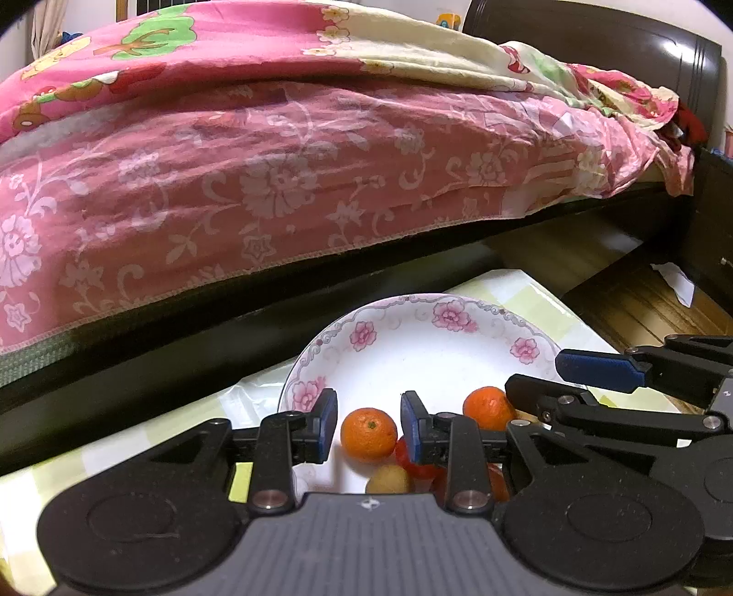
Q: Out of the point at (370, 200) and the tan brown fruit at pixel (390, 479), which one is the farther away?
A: the point at (370, 200)
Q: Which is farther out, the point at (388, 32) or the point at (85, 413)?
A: the point at (388, 32)
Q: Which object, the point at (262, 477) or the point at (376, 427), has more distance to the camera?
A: the point at (376, 427)
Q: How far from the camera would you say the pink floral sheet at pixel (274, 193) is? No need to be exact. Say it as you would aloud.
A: seventeen centimetres
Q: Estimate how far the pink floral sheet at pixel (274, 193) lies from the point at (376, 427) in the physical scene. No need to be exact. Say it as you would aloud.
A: fourteen centimetres
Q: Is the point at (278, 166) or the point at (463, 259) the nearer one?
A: the point at (278, 166)
